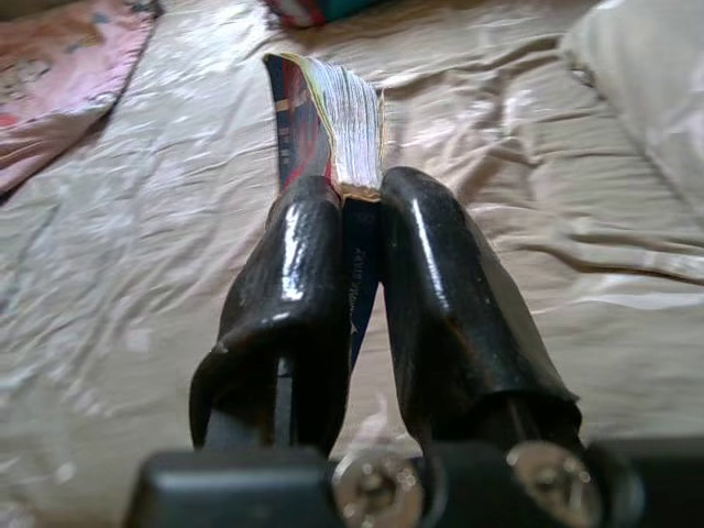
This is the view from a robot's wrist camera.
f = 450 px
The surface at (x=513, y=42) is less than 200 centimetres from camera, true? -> Yes
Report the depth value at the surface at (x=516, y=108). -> Roughly 61.4 centimetres
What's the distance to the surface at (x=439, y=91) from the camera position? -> Roughly 67.2 centimetres
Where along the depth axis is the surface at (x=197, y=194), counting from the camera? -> Roughly 66.3 centimetres
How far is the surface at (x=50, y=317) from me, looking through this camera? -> Roughly 57.8 centimetres
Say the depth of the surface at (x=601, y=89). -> Roughly 56.5 centimetres
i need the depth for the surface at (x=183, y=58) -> Roughly 95.3 centimetres
